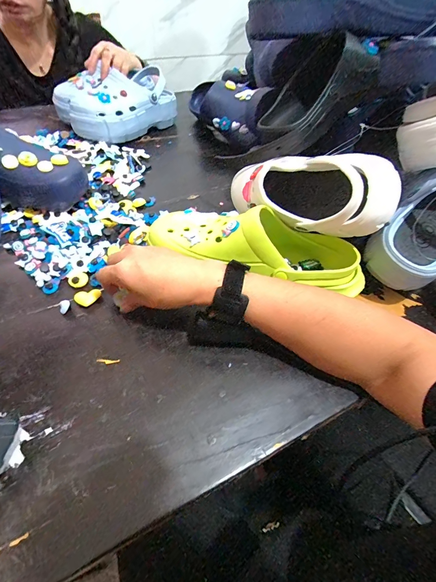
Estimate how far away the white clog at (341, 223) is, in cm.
40.4
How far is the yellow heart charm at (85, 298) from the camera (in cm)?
39.2
